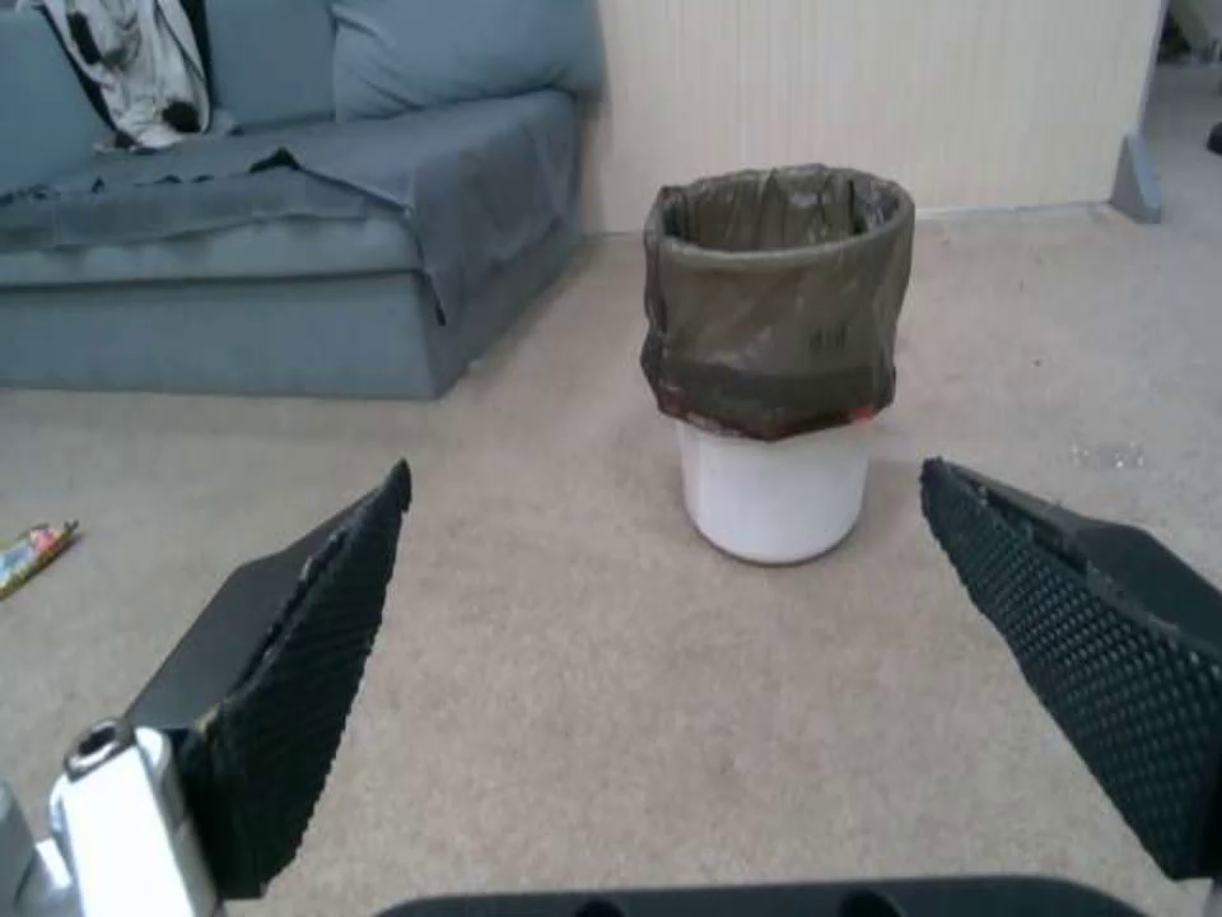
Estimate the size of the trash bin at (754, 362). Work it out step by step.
True size ~ 23.9 cm
Opposite edges: (641, 359), (893, 367)
Apparent size = sqrt((893 - 641)**2 + (367 - 359)**2) = 252 px
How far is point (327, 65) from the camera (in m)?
1.52
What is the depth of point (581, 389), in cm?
100.6
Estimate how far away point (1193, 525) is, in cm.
61.4
